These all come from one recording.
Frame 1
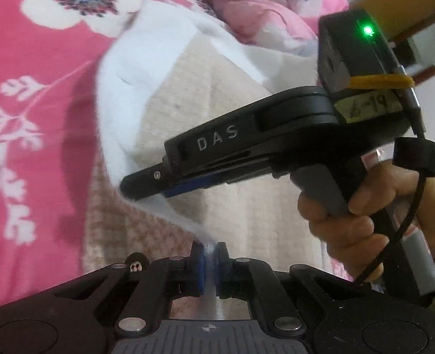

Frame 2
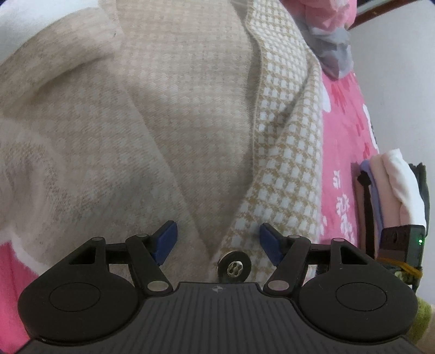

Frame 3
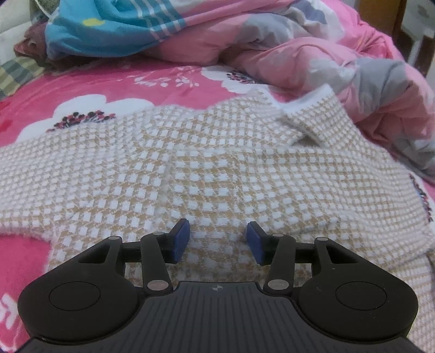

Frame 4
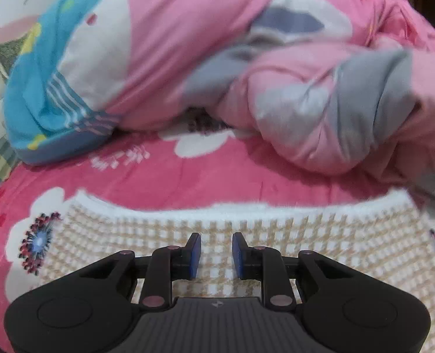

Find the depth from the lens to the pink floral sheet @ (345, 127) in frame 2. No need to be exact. The pink floral sheet @ (345, 127) in frame 2 is at a depth of 0.42 m.
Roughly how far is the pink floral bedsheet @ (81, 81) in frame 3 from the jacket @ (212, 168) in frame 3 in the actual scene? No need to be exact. The Euclidean distance from the pink floral bedsheet @ (81, 81) in frame 3 to the jacket @ (212, 168) in frame 3 measures 0.37 m.
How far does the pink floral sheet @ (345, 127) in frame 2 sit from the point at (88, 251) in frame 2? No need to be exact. The real-world distance between the point at (88, 251) in frame 2 and the pink floral sheet @ (345, 127) in frame 2 is approximately 0.53 m.
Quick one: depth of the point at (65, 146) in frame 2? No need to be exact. The point at (65, 146) in frame 2 appears at a camera distance of 0.12 m.
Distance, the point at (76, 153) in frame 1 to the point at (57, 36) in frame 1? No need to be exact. distance from the point at (76, 153) in frame 1 to the point at (57, 36) in frame 1 is roughly 0.16 m
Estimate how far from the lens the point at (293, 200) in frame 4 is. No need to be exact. The distance from the camera to the point at (293, 200) in frame 4 is 0.23 m.
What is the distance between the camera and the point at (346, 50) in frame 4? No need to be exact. The range from the camera to the point at (346, 50) in frame 4 is 0.24 m.
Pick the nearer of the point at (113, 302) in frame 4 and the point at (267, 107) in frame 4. Of the point at (113, 302) in frame 4 and the point at (267, 107) in frame 4, nearest the camera position is the point at (113, 302) in frame 4.
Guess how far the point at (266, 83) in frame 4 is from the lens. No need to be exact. The range from the camera to the point at (266, 83) in frame 4 is 0.23 m.
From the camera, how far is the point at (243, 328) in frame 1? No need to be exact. From where the picture was taken, the point at (243, 328) in frame 1 is about 0.06 m away.
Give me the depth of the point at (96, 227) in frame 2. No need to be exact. Seen from the camera, the point at (96, 227) in frame 2 lies at a depth of 0.12 m.
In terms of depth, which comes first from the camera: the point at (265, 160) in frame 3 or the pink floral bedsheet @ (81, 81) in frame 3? The point at (265, 160) in frame 3 and the pink floral bedsheet @ (81, 81) in frame 3 differ in depth, and the closer of them is the point at (265, 160) in frame 3.
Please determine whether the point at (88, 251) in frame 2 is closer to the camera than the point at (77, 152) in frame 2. Yes
